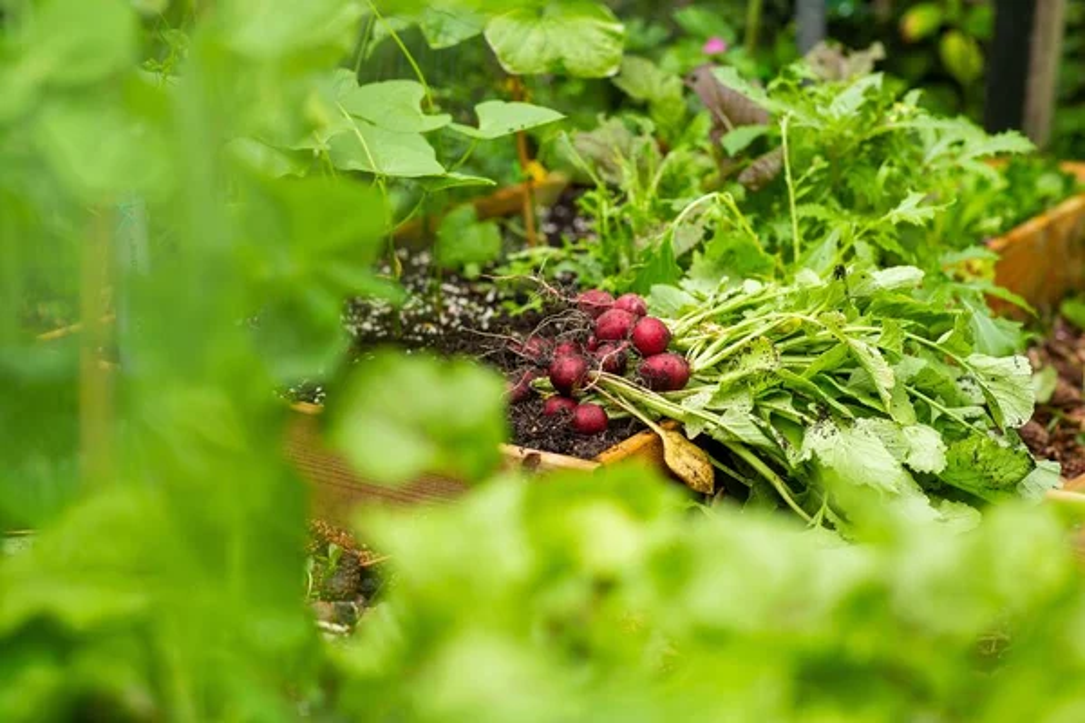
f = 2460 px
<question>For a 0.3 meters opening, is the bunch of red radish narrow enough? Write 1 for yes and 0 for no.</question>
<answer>1</answer>
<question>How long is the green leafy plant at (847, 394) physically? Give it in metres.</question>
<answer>0.34 meters</answer>
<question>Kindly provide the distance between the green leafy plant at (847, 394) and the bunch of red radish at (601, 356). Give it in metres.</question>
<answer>0.18 meters</answer>
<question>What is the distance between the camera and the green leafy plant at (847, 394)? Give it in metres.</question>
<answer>1.81 meters</answer>
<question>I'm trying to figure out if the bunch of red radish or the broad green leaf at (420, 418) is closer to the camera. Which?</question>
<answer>the broad green leaf</answer>
